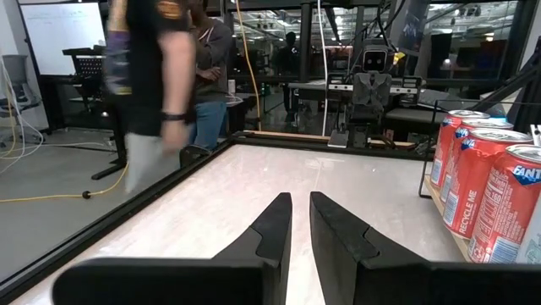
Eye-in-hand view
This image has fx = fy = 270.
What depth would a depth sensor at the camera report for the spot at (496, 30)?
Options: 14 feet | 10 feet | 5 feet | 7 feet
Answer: 10 feet
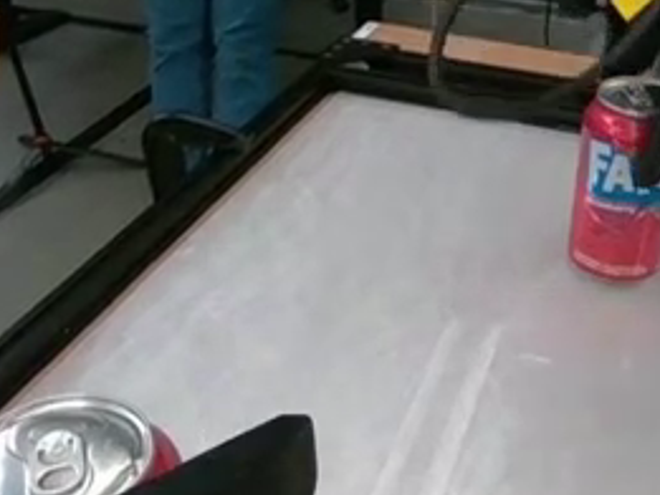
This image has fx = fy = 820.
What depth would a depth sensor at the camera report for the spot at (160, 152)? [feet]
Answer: 2 feet
